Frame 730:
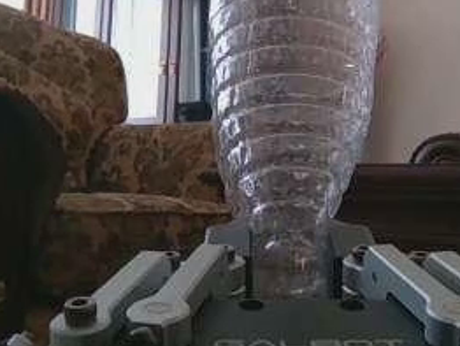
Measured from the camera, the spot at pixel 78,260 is 4.2 feet away.
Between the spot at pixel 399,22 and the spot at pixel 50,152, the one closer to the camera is the spot at pixel 50,152.
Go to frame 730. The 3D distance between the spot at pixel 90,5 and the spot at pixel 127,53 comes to 1.7 feet.
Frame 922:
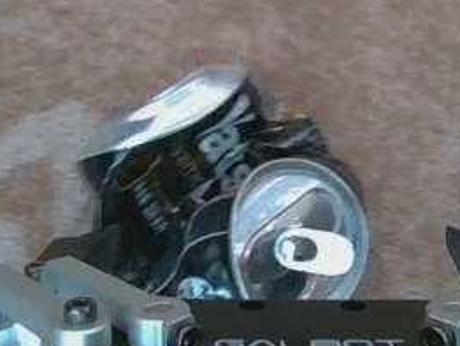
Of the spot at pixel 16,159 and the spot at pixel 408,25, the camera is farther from the spot at pixel 408,25.
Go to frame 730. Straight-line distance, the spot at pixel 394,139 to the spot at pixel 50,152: 7.1 feet.
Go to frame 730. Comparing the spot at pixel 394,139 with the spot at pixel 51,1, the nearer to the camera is the spot at pixel 394,139.
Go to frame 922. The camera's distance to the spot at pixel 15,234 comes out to 0.8 feet.
